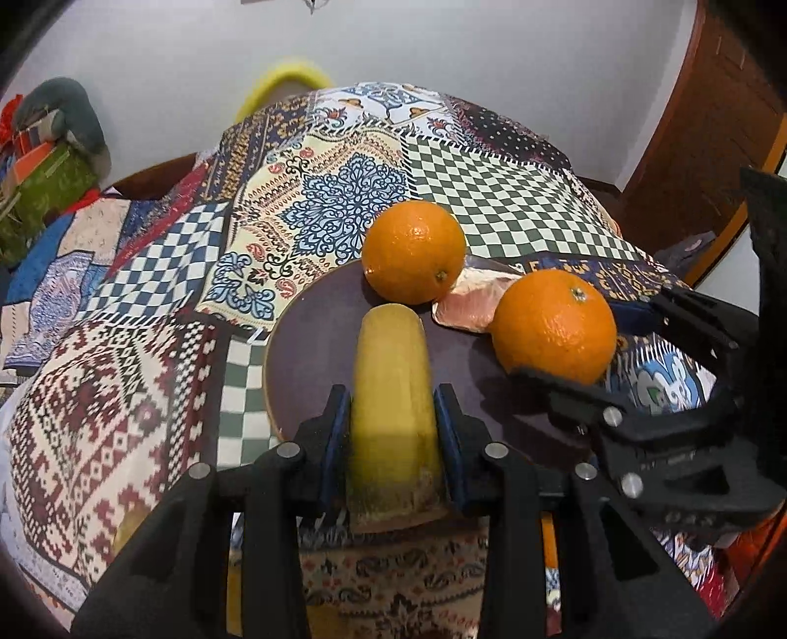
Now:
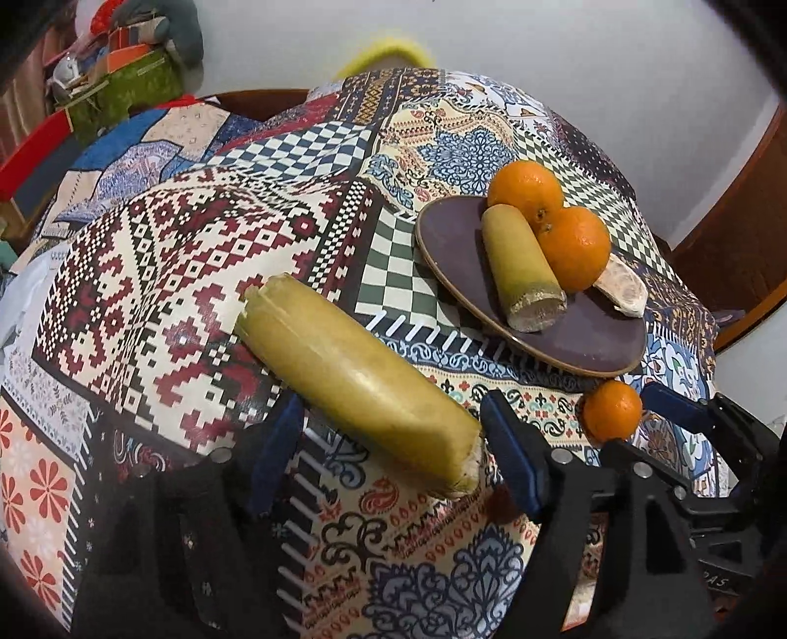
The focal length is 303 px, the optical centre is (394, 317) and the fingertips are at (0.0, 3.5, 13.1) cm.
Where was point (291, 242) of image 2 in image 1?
[142, 440]
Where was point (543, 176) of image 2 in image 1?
[430, 225]
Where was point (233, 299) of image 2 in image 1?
[122, 512]
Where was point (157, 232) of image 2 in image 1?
[58, 424]
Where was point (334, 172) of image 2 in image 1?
[183, 300]
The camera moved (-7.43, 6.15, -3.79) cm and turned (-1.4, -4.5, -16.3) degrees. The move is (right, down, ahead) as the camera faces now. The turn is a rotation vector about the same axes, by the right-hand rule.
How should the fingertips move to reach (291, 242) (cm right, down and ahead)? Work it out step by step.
Match in image 1: (142, 440)
Lens distortion: too large to triangulate
Estimated depth ≈ 15.0 cm
Right of the camera ≈ -5.4 cm
Down from the camera ≈ -3.9 cm
From the fingertips = (right, down, depth) - fingertips = (-5.4, -3.9, 15.0) - (0.0, 3.5, 13.1) = (-5.4, -7.4, 1.9) cm
If I closed now, would that point be between the fingertips? no
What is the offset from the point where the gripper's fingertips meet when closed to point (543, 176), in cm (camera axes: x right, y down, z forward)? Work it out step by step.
Match in image 1: (430, 225)
Lens distortion: too large to triangulate
Estimated depth ≈ 20.1 cm
Right of the camera ≈ 11.9 cm
Down from the camera ≈ -11.2 cm
From the fingertips = (right, down, depth) - fingertips = (11.9, -11.2, 20.1) - (0.0, 3.5, 13.1) = (11.9, -14.7, 7.0) cm
If I closed now, would that point be between the fingertips? no
